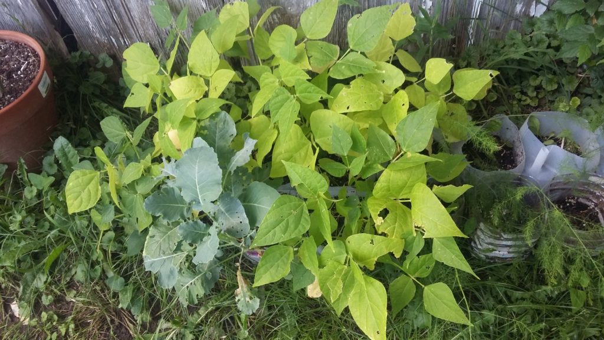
[INFO] the leaf with insect holes at 162,253 width, estimated: 8cm
